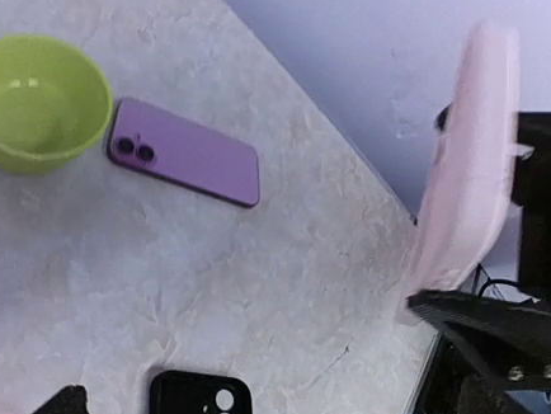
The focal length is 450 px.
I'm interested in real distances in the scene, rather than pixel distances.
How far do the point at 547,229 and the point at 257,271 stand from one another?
247mm

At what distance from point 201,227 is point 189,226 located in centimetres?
1.1

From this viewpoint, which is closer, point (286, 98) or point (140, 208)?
point (140, 208)

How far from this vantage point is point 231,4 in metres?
0.65

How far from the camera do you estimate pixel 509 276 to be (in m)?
0.66

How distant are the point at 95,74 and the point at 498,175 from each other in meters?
0.30

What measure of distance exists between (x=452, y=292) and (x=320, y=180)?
14.37 inches

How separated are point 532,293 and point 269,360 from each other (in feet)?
0.72

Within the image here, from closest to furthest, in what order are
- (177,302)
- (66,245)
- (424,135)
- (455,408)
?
(66,245), (177,302), (455,408), (424,135)

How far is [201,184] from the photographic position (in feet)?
1.26

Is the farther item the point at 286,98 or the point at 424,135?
the point at 424,135

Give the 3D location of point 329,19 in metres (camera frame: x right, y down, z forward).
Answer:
(0.076, -0.262, 0.590)

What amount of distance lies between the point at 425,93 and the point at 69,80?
45.3 cm

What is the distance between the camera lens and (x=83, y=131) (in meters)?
0.31

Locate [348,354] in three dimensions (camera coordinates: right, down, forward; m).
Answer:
(0.068, 0.138, 0.400)

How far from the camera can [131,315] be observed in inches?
11.63

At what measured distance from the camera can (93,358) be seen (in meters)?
0.26

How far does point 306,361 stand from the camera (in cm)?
36.8

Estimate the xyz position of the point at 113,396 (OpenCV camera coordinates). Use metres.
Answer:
(-0.103, 0.123, 0.259)

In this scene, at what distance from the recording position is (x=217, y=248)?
1.214 ft

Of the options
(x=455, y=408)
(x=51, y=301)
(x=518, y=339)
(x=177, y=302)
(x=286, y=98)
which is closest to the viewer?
(x=518, y=339)

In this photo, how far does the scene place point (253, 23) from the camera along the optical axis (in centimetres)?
65.0

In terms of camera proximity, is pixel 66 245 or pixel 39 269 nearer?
pixel 39 269
